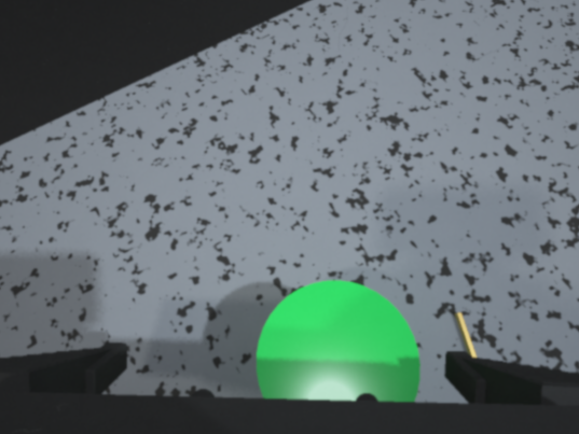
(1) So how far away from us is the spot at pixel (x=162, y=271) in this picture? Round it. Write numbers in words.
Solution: eighteen centimetres
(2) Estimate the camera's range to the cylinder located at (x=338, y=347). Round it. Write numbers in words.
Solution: twelve centimetres
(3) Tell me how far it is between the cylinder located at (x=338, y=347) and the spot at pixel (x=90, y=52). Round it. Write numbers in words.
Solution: one hundred forty-nine centimetres
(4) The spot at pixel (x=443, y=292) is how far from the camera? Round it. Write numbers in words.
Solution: seventeen centimetres
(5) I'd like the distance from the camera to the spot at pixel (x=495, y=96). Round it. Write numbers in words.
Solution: twenty-one centimetres
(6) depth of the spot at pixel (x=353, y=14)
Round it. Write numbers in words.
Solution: twenty-four centimetres
